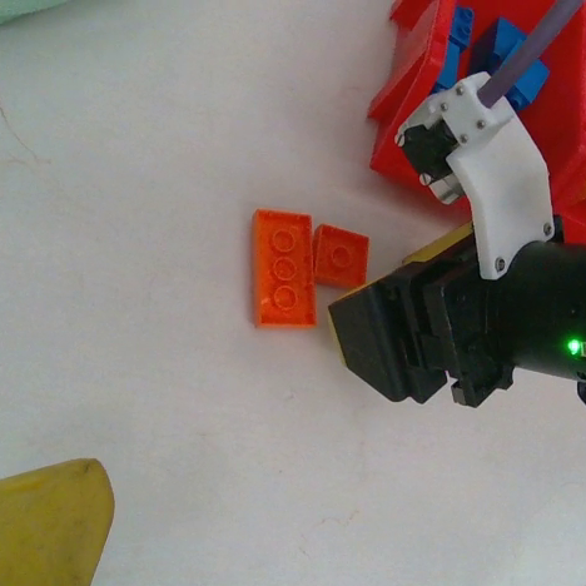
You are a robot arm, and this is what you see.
If someone viewed this photo upside down, would the orange lego @ <284, 257> look lower than the blue brick @ <462, 30> to them?
Answer:
no
In normalised coordinates running from -1 at the left edge to +1 at the right edge, is the blue brick @ <462, 30>'s horizontal coordinate positive or negative?
Answer:
positive
Is it true or false that the orange lego @ <284, 257> lies on the side of the blue brick @ <462, 30> opposite the right?
Answer:
true
